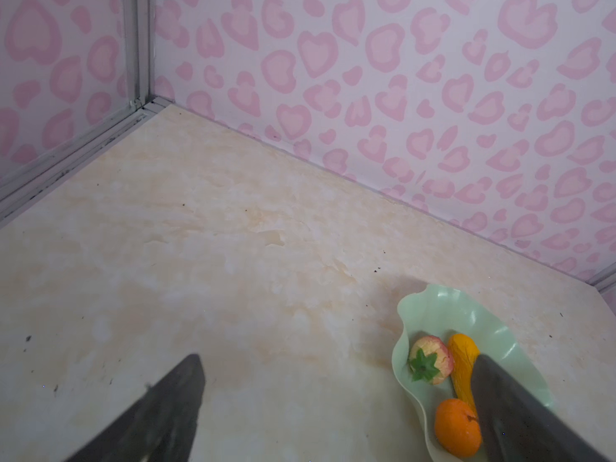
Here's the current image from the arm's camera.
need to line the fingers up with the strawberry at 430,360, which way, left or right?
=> Right.
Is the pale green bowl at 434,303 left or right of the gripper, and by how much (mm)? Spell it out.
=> One hundred forty-three millimetres to the right.
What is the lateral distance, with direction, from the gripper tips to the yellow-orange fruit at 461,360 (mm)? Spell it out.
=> One hundred sixty-six millimetres to the right.
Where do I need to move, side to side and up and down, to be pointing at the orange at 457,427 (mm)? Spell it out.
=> One hundred thirty-three millimetres to the right; two hundred forty-two millimetres down.
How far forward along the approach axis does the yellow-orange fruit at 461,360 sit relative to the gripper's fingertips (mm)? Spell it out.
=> One hundred eighty-two millimetres.
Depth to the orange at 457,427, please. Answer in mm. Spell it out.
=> Three hundred two millimetres.
